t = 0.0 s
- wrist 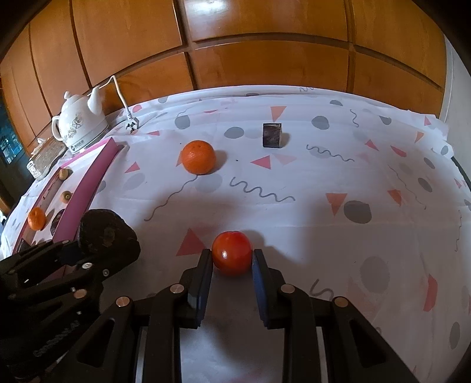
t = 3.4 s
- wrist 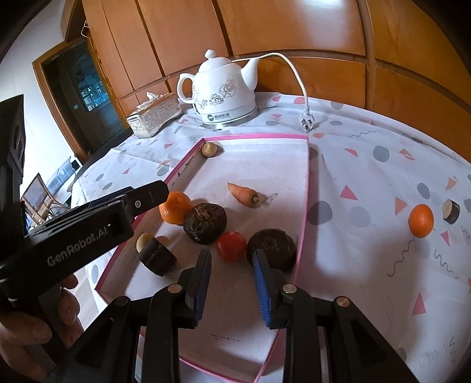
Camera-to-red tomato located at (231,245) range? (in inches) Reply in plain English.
6.3 inches.
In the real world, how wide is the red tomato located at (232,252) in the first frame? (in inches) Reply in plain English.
That'd be about 1.0 inches.
